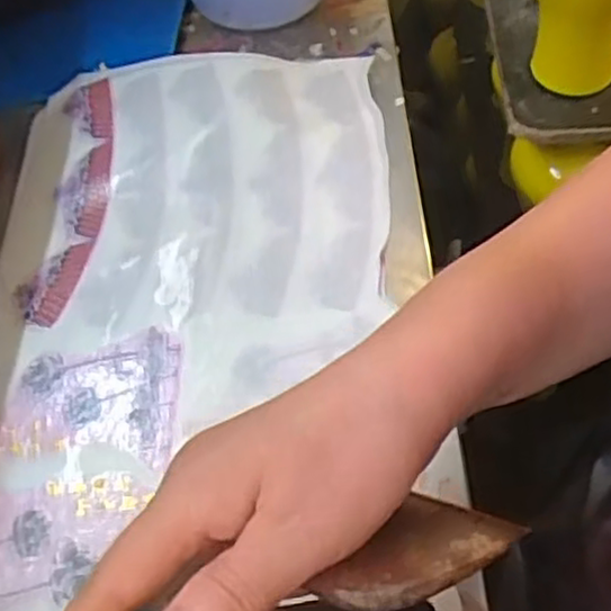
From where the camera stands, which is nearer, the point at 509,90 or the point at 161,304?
the point at 161,304

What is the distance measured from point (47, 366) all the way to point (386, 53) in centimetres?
32.1

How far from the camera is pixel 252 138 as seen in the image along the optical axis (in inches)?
20.73

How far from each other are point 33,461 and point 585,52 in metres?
0.479

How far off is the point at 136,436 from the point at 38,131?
0.855 feet

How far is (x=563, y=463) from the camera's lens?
0.485 metres

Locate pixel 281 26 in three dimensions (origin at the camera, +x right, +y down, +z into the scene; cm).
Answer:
(-1.6, -21.0, 61.0)

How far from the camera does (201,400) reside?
1.348 feet

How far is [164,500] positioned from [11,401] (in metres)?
0.207

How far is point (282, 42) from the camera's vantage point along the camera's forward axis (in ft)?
1.974

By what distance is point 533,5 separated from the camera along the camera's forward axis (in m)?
0.720

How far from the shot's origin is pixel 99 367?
0.438 meters

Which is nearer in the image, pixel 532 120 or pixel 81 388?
pixel 81 388

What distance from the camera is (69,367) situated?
441 mm

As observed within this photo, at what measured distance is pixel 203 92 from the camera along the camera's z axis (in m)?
0.550

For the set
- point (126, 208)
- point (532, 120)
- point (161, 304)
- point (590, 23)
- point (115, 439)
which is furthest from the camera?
point (532, 120)

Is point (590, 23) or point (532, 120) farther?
point (532, 120)

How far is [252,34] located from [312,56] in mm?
55

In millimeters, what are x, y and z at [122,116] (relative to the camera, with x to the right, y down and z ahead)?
(-121, -126, 555)

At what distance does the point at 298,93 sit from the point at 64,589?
34.6 centimetres

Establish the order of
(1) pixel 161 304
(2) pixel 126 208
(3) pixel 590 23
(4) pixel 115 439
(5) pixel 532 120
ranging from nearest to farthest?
(4) pixel 115 439 < (1) pixel 161 304 < (2) pixel 126 208 < (3) pixel 590 23 < (5) pixel 532 120

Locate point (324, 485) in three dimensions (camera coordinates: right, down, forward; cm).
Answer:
(0.6, 5.4, 23.7)

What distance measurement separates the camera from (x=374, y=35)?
59.3cm
